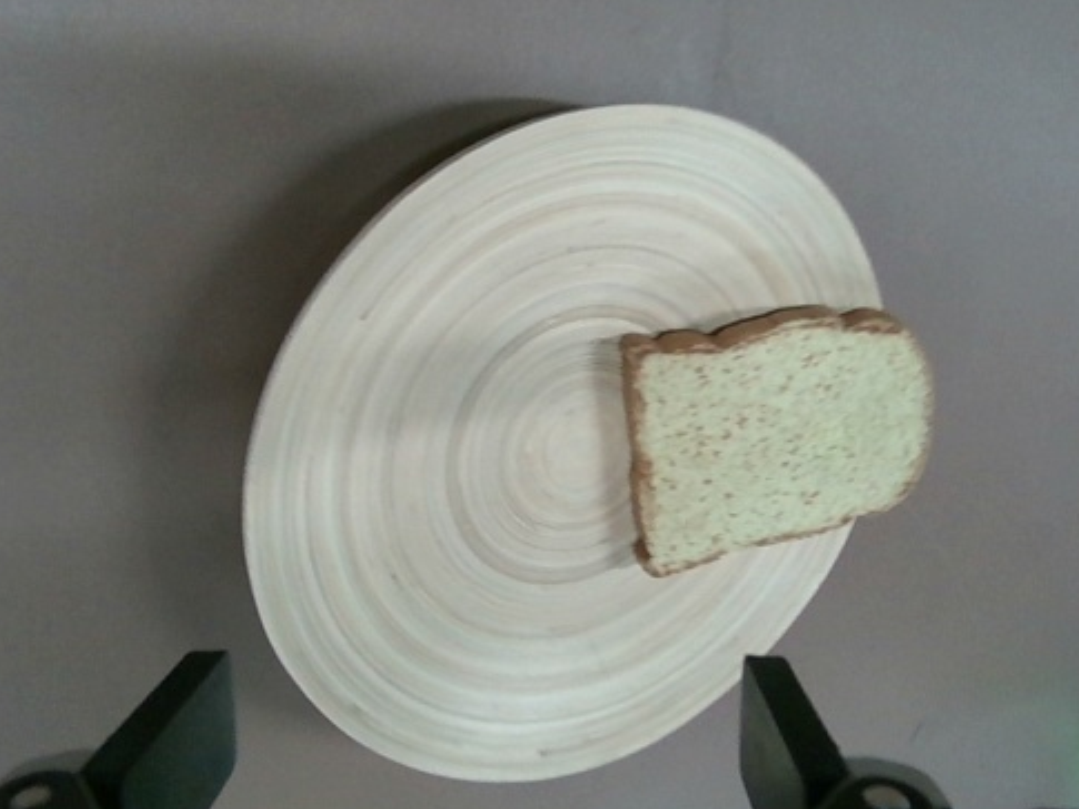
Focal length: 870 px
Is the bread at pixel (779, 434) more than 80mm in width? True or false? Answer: true
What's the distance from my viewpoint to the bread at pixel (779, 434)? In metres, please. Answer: approximately 0.399m
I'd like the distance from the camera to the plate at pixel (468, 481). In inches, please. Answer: approximately 14.5in
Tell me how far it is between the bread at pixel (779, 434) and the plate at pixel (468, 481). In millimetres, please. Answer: approximately 146mm
